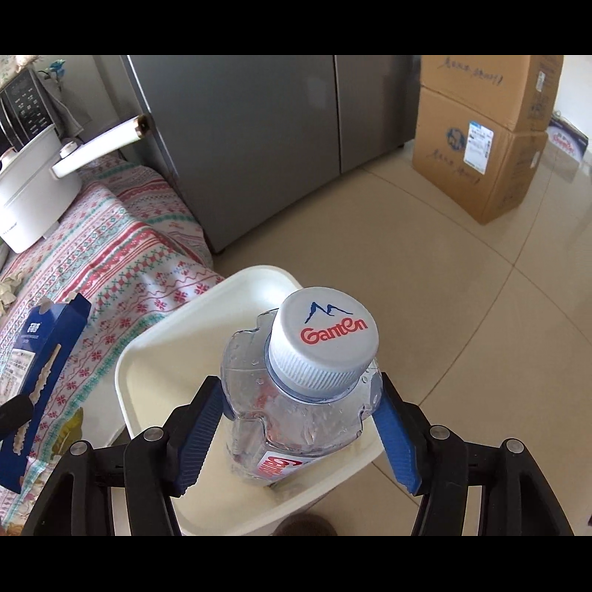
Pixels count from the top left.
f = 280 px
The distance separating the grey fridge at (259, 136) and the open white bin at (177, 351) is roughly 16.9 in.
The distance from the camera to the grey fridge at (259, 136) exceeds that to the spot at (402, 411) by 15.8 in.
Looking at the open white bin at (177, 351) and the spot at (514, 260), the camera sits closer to the open white bin at (177, 351).
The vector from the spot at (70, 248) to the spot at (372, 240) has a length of 24.6 in.
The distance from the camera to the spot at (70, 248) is 12.1 in.
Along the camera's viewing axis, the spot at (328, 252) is 24.9 in out.
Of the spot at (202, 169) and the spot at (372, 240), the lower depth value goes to the spot at (202, 169).
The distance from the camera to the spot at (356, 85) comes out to 20.5 in.
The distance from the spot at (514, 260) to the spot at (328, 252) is 20.6 in.
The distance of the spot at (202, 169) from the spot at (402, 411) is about 20.0 in.
